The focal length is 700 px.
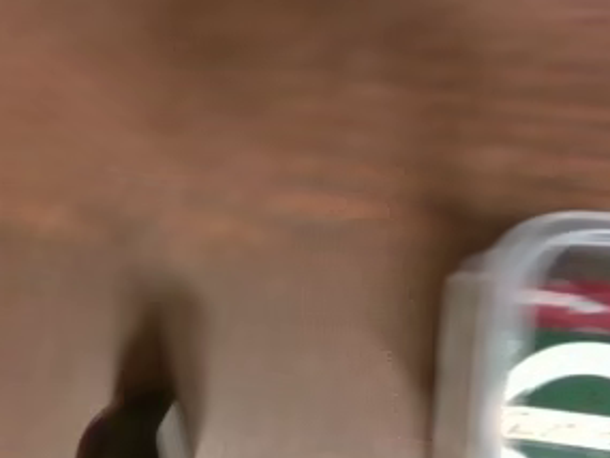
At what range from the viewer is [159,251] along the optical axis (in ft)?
0.980

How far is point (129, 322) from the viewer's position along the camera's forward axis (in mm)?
296

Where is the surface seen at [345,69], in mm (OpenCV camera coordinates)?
(15, -67, 309)

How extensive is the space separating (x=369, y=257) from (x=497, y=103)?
8.2 cm

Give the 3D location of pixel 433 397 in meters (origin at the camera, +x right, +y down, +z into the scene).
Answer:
(0.053, 0.071, 0.306)

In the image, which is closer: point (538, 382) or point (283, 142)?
point (538, 382)

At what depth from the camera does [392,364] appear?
12.00 inches

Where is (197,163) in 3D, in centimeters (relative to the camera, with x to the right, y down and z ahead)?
(-4.7, -2.8, 30.2)

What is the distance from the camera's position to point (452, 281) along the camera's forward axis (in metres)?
0.308

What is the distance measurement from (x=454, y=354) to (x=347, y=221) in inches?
2.72

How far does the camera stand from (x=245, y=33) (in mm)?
306

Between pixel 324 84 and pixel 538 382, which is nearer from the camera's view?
pixel 538 382

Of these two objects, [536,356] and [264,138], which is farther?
[264,138]

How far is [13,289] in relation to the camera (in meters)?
0.292

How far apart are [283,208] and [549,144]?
0.111 meters

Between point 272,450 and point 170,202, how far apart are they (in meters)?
0.117

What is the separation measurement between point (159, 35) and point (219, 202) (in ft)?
0.254

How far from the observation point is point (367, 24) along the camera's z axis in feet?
1.019

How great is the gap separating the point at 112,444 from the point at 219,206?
0.117m

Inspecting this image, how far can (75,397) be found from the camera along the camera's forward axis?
293 mm

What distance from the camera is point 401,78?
311 millimetres
